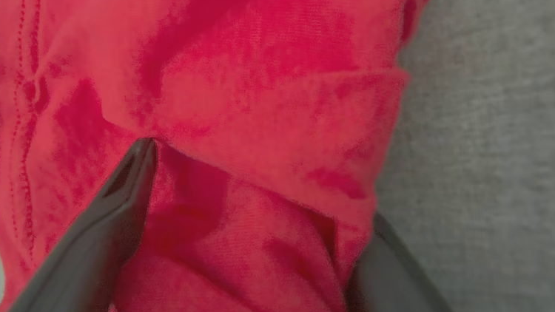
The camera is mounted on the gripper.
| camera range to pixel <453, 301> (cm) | 9.1 |
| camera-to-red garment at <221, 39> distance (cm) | 8.7 |
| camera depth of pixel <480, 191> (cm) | 8.7 |
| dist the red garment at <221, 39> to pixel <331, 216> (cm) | 4.8 |
